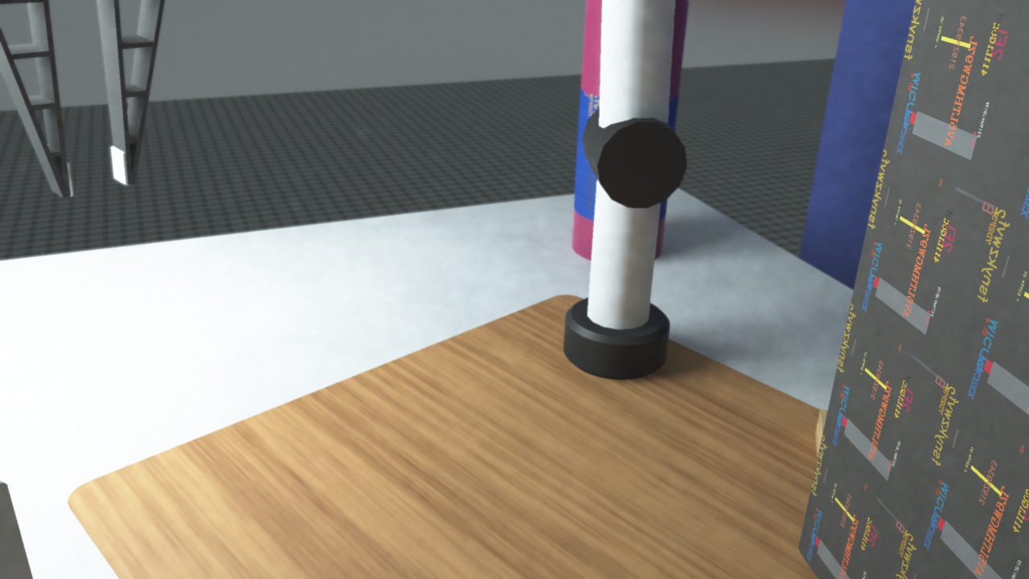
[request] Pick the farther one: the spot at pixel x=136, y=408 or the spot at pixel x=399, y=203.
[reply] The spot at pixel x=399, y=203.
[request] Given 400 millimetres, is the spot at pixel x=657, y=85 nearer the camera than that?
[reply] No.
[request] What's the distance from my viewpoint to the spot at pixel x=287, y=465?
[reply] 541 millimetres.
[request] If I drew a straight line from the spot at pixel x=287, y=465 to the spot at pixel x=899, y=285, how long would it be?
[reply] 360 millimetres.
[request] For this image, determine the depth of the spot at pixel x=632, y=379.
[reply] 643 millimetres.
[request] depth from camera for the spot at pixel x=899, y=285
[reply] 382 millimetres.
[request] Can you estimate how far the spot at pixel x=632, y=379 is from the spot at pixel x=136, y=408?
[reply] 343 millimetres.
